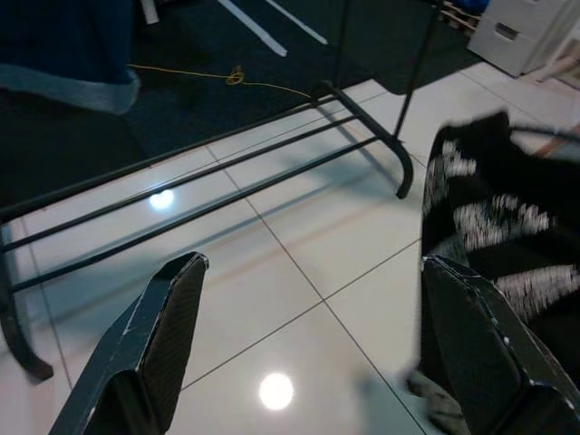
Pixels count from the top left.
need distance the surface at (163, 301) to the surface at (464, 324)
(Unit: inches) roughly 2.7 inches
closer to camera: the surface at (464, 324) or the surface at (9, 315)? the surface at (464, 324)
I need to know: is the surface at (272, 252) over 20 inches from the camera? yes
How far does the surface at (507, 73) sit from the surface at (364, 169)? (Unit: inches) roughly 37.4 inches
How much farther from the viewer is the surface at (507, 73) than the surface at (163, 301)? (Unit: inches) roughly 58.9 inches
Say which is more distant from the camera: the surface at (364, 169) or the surface at (468, 372). the surface at (364, 169)
How distant is the surface at (9, 315) from the surface at (272, 252)? (Unit: inches) roughly 21.3 inches
